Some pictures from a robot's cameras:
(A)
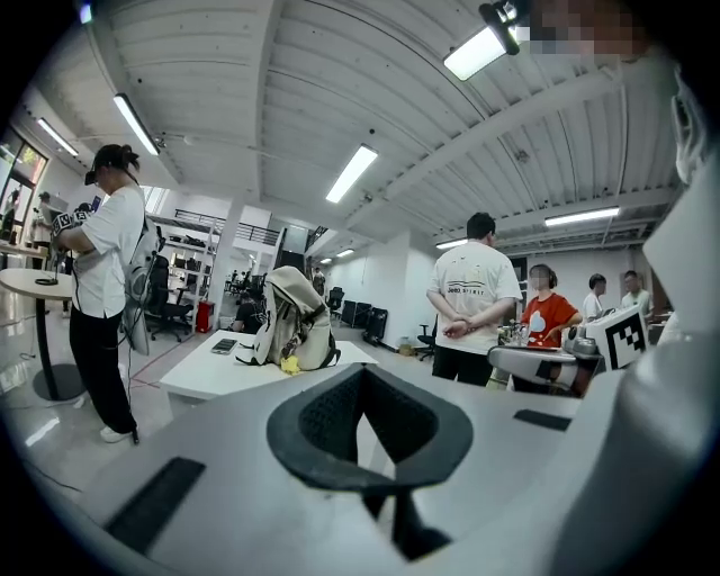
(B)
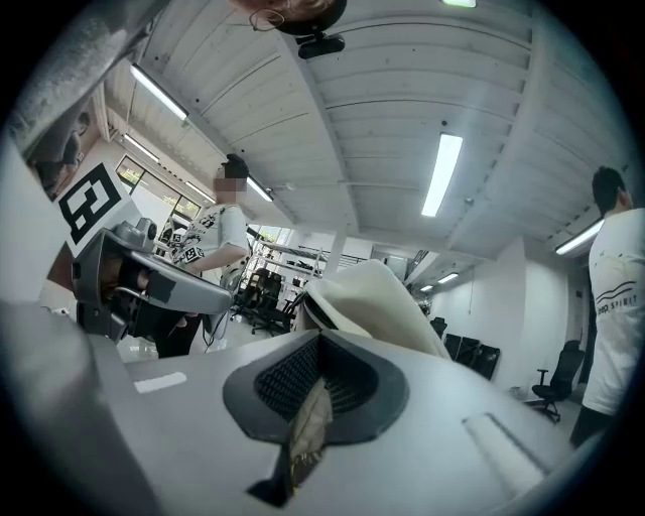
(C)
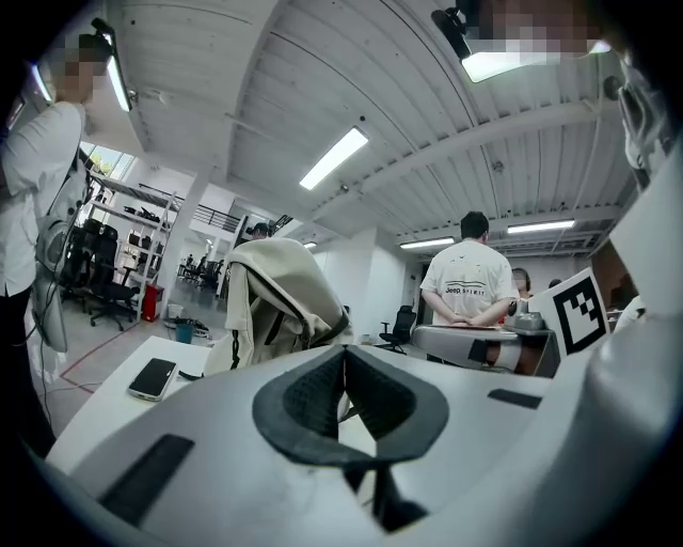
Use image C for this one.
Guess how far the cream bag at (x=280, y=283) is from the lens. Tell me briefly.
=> About 25 cm from the camera.
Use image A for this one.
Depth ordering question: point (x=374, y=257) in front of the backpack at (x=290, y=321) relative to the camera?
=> nope
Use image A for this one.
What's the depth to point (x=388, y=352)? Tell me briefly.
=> Somewhere near 325 cm.
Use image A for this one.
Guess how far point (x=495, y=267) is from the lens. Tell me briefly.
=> 79 cm, roughly.
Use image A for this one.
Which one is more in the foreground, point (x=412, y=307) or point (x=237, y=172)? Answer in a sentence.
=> Point (x=237, y=172) is closer to the camera.
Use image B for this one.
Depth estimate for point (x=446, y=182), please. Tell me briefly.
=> Estimated at 119 cm.
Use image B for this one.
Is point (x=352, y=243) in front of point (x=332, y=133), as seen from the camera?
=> nope
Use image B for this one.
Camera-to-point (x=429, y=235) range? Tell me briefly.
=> 284 cm.
